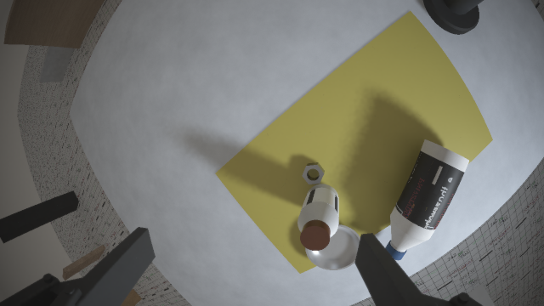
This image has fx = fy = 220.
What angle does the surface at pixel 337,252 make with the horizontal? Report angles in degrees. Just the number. 2
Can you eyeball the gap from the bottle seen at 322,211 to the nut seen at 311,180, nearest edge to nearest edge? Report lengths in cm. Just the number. 0.5
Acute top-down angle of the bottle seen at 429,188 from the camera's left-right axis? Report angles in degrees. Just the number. 72
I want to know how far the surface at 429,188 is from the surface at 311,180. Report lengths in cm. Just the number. 15.0
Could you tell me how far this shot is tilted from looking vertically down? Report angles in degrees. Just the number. 20
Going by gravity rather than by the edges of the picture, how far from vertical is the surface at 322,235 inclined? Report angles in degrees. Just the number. 89
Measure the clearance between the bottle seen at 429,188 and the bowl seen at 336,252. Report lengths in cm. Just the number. 3.3
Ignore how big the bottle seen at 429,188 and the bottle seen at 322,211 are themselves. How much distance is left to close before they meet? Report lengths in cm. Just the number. 7.1
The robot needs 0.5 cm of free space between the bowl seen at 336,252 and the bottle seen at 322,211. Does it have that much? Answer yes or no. Yes
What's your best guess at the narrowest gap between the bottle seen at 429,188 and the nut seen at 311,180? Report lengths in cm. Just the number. 10.5
